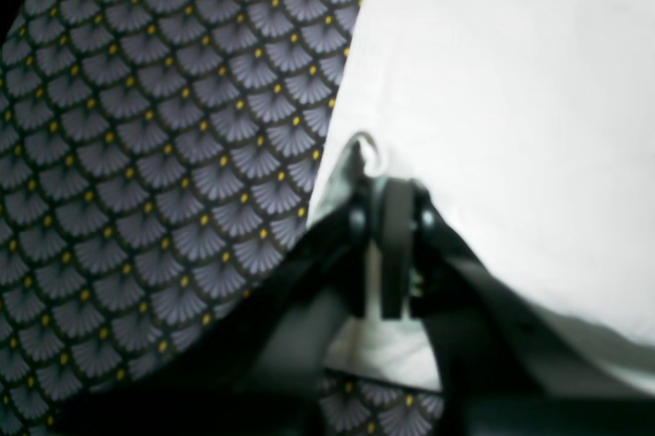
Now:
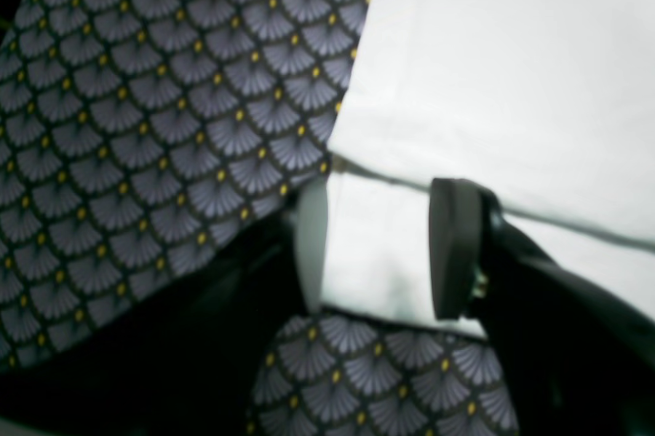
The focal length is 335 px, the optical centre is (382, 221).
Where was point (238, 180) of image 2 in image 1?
[221, 224]
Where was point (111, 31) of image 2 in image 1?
[101, 73]
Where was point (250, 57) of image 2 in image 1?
[235, 105]
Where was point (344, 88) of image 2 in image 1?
[322, 137]
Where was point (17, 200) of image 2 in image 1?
[5, 243]
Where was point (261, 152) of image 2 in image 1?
[243, 197]
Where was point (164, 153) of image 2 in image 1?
[149, 198]
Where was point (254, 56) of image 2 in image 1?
[239, 104]
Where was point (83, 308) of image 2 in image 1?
[67, 350]
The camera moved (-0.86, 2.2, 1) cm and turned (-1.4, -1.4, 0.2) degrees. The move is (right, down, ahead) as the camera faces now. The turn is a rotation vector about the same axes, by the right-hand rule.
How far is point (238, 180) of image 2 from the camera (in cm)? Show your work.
In image 1: (221, 224)
Lens distortion: small
Without the rotation = (221, 224) rotated by (1.4, 1.4, -0.2) degrees = (231, 216)
Shift in y = 216 − 180 = 36 px
Pixels from centre = 216 − 221 = -5 px
Depth = (focal length × move down − pixels from centre × move ahead) / shift = (335 × 2.2 − (-5) × 1) / 36 = (737 − (-5)) / 36 = 742 / 36 = 20.6 cm
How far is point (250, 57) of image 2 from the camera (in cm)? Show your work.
In image 1: (235, 105)
Lens distortion: small
Without the rotation = (235, 105) rotated by (1.4, 1.4, -0.2) degrees = (243, 98)
Shift in y = 98 − 57 = 41 px
Pixels from centre = 98 − 221 = -123 px
Depth = (focal length × move down − pixels from centre × move ahead) / shift = (335 × 2.2 − (-123) × 1) / 41 = (737 − (-123)) / 41 = 860 / 41 = 21.0 cm
